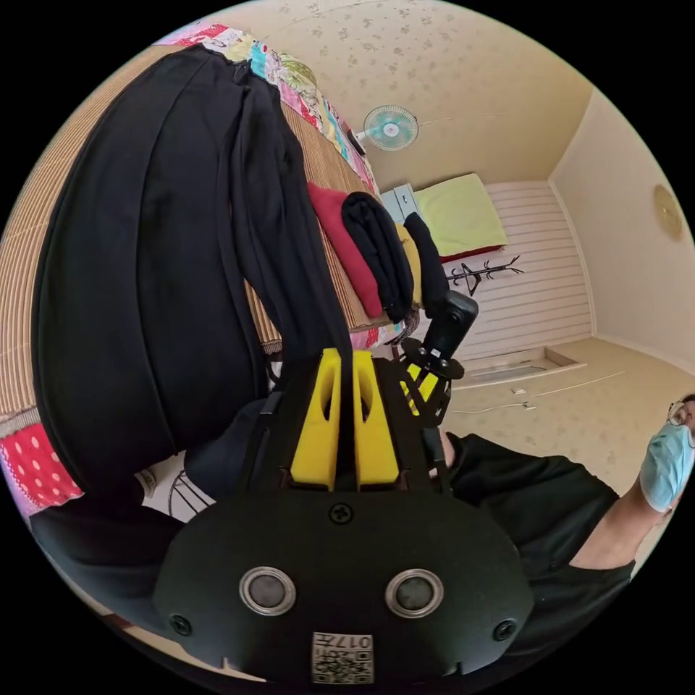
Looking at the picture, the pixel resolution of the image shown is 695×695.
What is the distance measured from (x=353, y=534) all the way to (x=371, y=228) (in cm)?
60.6

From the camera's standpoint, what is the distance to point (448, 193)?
72.50 inches

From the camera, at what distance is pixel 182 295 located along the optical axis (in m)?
0.161

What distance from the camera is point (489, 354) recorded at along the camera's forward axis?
2.444 metres

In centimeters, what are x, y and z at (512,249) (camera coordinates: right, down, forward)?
(209.2, -137.2, 192.5)

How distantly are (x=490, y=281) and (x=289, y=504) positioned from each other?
297.9 centimetres

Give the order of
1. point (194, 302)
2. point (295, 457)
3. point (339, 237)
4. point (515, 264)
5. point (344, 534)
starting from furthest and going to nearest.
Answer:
point (515, 264), point (339, 237), point (194, 302), point (295, 457), point (344, 534)

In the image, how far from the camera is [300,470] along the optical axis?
6.2 cm

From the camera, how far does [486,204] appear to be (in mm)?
1686

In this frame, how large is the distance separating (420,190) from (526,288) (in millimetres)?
1852

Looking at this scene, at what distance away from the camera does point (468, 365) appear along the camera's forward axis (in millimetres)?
2569

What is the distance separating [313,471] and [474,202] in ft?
9.535

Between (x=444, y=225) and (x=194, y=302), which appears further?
(x=444, y=225)

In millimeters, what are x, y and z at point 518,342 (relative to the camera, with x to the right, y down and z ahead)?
(2305, -176, 2231)

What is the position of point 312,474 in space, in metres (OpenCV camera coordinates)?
(-0.013, 0.040, 0.061)

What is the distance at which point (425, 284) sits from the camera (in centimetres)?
75.5

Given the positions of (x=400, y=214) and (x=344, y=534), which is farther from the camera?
(x=400, y=214)

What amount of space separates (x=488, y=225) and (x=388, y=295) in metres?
2.313

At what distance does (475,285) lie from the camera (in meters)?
2.231

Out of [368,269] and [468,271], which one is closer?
[368,269]

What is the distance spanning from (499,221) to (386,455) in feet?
9.372

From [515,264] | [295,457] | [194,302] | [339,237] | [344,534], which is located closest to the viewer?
[344,534]

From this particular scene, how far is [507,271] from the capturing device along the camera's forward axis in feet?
6.693
